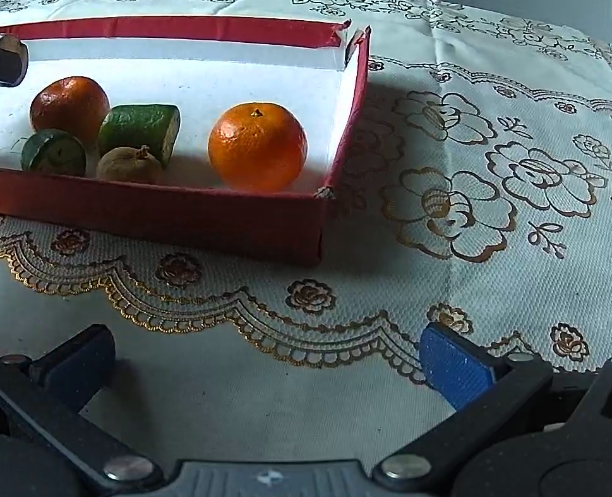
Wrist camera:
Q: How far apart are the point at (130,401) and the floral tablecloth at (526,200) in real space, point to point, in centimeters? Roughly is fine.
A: 21 cm
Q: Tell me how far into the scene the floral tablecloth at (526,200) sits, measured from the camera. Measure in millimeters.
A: 227 mm
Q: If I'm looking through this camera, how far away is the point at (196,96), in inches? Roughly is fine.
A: 11 in
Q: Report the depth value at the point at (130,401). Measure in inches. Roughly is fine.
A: 6 in
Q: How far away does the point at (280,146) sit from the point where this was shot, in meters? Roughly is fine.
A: 0.20 m
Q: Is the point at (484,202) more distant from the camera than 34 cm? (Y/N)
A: N
